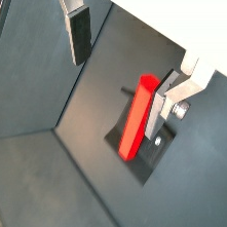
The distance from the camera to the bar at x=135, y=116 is 29 cm.
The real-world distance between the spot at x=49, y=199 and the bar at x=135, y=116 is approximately 29 cm.
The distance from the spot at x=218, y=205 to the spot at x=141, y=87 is 24 cm.
